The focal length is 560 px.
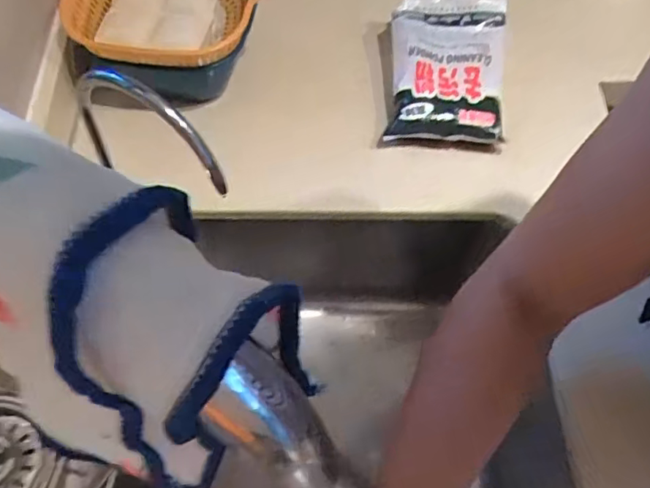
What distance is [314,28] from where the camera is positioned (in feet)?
2.562

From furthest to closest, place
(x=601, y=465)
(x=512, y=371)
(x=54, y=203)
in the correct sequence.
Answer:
(x=601, y=465)
(x=512, y=371)
(x=54, y=203)

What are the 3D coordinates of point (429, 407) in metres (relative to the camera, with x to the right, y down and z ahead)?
(0.069, 0.110, 0.377)

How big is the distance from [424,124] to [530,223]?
242mm

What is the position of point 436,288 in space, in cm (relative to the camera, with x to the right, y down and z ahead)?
(13.7, 5.7, 71.4)

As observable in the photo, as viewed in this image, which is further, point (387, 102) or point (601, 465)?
point (387, 102)

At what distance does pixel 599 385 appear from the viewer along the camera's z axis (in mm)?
471

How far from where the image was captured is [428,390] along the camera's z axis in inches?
14.84

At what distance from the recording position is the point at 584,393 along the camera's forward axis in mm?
469

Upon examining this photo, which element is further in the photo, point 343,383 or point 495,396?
point 343,383

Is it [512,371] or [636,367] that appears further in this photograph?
[636,367]

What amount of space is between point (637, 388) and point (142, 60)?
0.517 metres

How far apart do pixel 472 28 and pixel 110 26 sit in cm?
38.7

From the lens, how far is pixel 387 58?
0.734m

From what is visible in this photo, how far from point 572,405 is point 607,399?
0.027 m

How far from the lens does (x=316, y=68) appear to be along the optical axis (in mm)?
827

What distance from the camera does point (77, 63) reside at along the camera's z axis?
558 millimetres

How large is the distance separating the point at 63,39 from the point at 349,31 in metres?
0.406

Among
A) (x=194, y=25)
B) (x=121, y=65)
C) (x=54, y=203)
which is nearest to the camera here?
(x=54, y=203)

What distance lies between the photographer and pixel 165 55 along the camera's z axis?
0.521 metres

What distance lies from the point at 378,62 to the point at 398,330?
0.338 m

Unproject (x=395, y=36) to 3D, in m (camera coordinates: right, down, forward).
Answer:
(0.073, -0.222, 0.624)

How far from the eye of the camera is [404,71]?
0.599m
